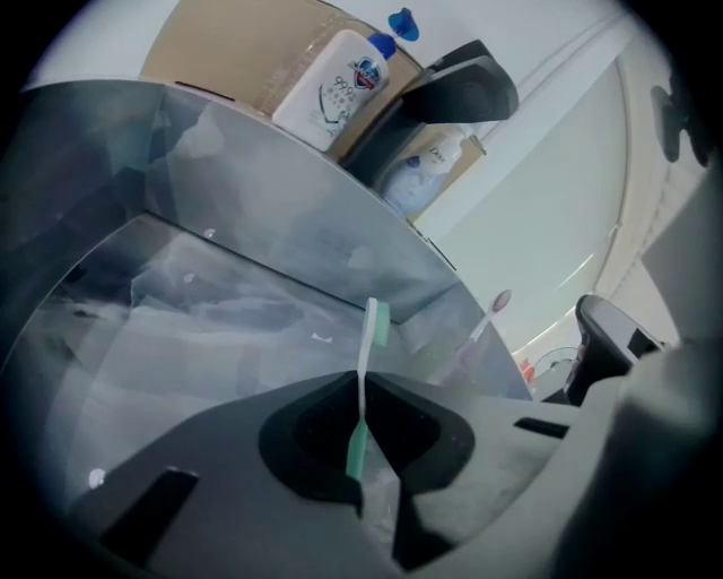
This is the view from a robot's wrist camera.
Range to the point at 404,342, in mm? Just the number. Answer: 280
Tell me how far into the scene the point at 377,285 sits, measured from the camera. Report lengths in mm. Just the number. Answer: 226
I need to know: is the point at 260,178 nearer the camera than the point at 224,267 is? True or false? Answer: True
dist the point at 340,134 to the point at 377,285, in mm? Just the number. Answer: 186
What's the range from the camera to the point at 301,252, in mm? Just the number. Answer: 176
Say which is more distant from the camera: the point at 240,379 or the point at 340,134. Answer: point at 340,134
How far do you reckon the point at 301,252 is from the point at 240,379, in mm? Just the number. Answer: 133
